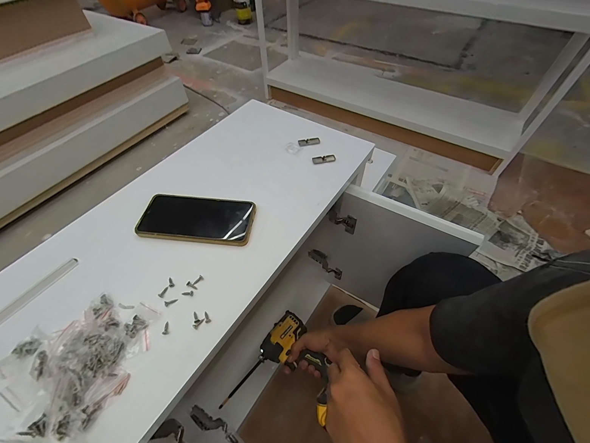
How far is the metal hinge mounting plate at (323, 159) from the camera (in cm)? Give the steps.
Edges: (312, 161), (335, 157)
True span across the view ≈ 4.5 cm
Apparent span = sqrt((335 - 312)^2 + (161 - 157)^2) = 23 px
Focal length ≈ 260 px
Distance from the camera = focal length * true span / apparent span = 260 * 4.5 / 23 = 50.9 cm
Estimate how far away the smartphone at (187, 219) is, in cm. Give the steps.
Edges: (141, 216), (252, 225)
True span across the view ≈ 17.4 cm
Apparent span = sqrt((252 - 141)^2 + (225 - 216)^2) = 111 px
Distance from the camera = focal length * true span / apparent span = 260 * 17.4 / 111 = 40.8 cm
